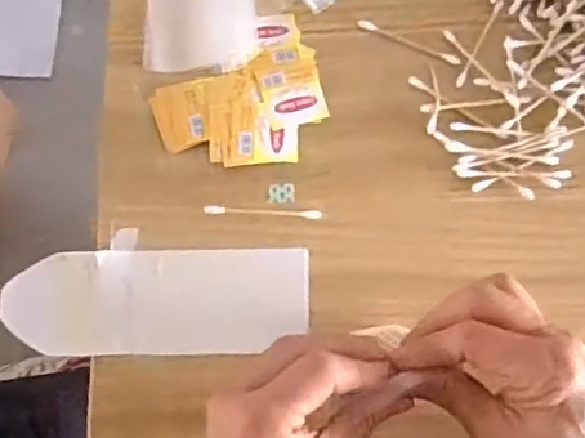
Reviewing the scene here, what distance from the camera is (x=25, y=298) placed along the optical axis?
1.477 feet

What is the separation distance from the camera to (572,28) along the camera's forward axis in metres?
0.507

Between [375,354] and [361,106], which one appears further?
[361,106]

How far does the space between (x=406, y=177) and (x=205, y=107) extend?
0.142 meters

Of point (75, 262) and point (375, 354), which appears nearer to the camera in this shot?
point (375, 354)

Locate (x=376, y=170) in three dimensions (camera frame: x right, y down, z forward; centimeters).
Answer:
(5.6, -3.2, 48.5)

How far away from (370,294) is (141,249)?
0.150 meters

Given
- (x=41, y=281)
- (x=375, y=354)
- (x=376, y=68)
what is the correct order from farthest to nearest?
(x=376, y=68), (x=41, y=281), (x=375, y=354)

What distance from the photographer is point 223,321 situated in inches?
18.09

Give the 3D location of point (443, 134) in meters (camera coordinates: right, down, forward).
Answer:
(0.100, -0.056, 0.487)

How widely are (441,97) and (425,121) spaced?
2.1cm

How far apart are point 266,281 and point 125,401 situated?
113 millimetres

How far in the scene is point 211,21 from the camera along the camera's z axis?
502mm

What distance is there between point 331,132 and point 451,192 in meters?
0.088

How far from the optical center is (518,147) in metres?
0.488

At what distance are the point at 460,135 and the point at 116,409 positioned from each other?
281 mm

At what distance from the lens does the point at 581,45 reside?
1.645 ft

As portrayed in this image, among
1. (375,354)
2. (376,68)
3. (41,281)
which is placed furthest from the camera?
(376,68)

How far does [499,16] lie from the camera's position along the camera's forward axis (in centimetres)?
51.4

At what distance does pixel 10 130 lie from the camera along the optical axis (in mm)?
1102

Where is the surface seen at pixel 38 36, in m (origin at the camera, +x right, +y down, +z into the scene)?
(-0.433, -0.311, 1.221)

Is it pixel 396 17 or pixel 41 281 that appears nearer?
pixel 41 281

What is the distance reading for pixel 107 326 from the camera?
0.455 m
